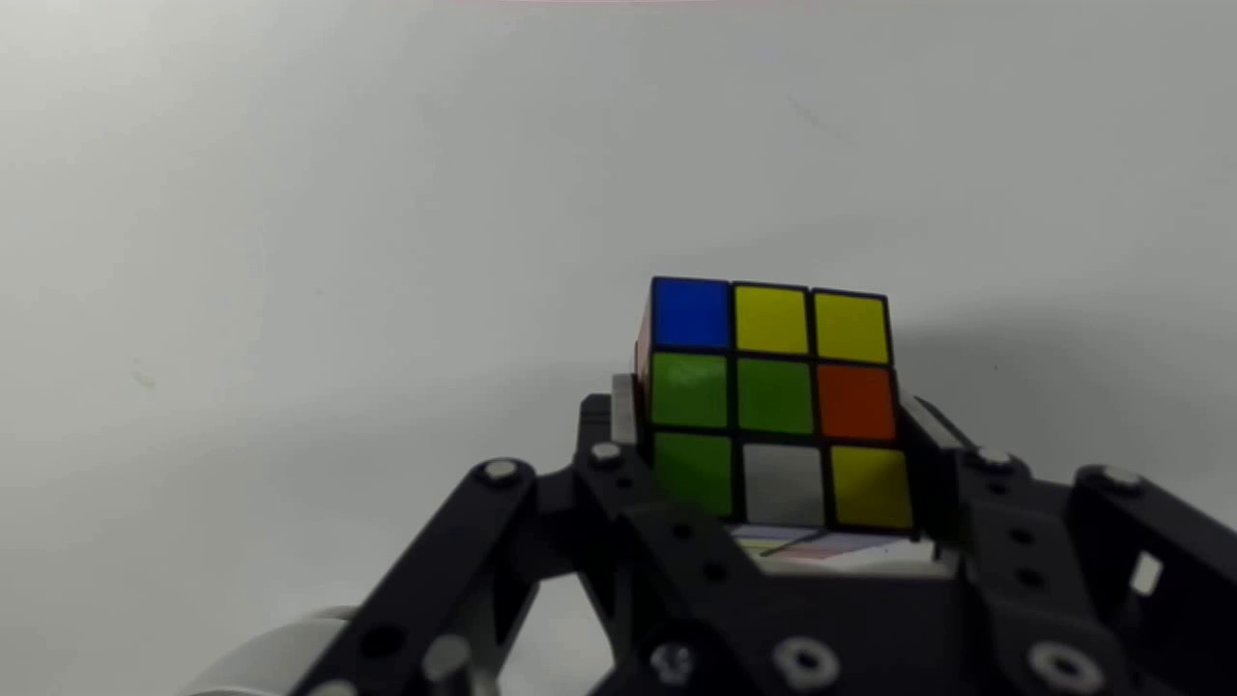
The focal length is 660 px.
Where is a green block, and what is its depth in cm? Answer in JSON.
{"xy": [775, 383], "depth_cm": 14.9}
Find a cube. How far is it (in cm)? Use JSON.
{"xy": [870, 470], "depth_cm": 14.2}
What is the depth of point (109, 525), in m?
0.387
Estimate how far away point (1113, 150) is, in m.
0.210
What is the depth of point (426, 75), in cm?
24.6
